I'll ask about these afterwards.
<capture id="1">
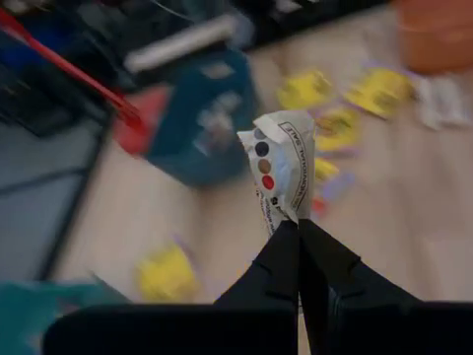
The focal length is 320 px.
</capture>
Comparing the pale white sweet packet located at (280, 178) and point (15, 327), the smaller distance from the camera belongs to the pale white sweet packet located at (280, 178).
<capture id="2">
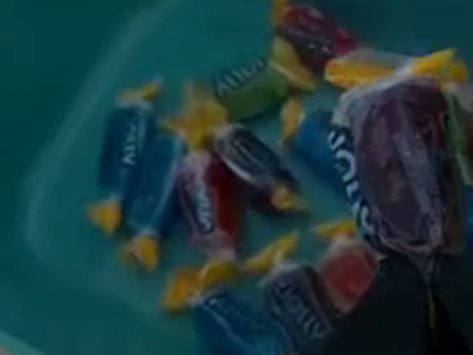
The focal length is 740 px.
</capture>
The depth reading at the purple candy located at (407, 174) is 10.2 cm.
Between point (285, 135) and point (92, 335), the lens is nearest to point (92, 335).
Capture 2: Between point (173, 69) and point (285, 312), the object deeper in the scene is point (173, 69).
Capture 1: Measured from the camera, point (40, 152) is 279.9 cm away.
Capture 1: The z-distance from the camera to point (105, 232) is 52.3 cm.
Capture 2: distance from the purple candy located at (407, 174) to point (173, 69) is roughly 16.7 cm
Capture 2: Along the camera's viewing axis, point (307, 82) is 23.6 cm out.
